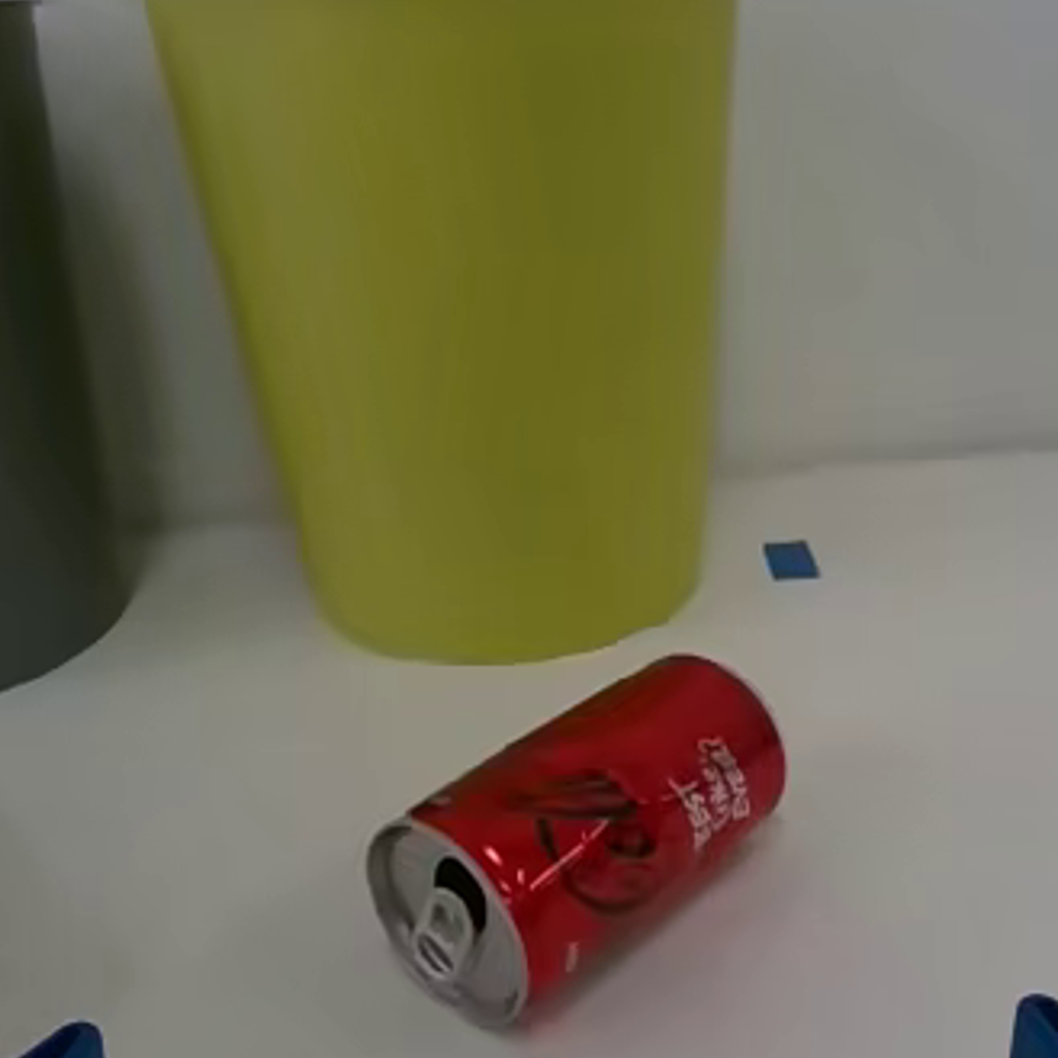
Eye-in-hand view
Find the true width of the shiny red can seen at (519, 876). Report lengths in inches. 2.1
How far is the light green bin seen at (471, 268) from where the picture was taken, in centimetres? 38.7
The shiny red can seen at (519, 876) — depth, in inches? 10.8
